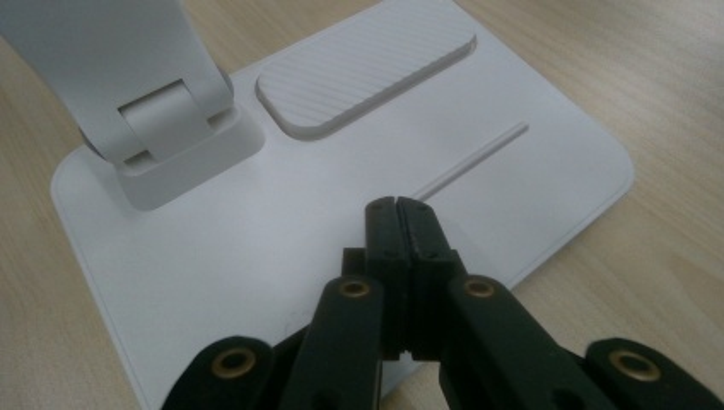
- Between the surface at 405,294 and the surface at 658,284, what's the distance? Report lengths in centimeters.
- 10.2 cm.
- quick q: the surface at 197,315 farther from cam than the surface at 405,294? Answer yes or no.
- Yes.
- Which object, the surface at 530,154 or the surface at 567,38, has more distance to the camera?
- The surface at 567,38.
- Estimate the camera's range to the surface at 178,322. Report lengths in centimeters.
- 10.5 cm.
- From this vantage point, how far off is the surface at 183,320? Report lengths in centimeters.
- 10.5 cm.
